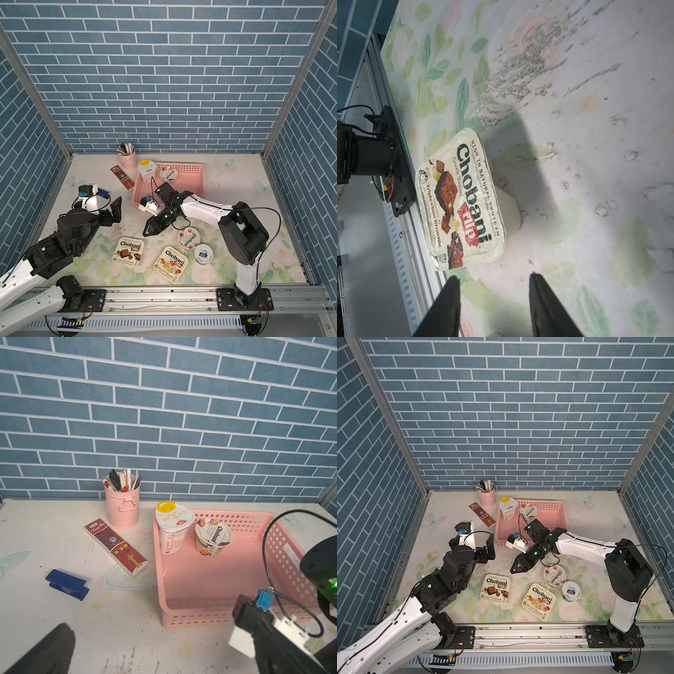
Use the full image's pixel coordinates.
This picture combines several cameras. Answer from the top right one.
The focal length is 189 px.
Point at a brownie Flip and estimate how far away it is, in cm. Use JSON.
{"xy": [460, 201], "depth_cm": 17.3}
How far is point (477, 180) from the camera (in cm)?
16.0
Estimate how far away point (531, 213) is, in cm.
17.5
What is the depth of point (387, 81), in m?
0.385
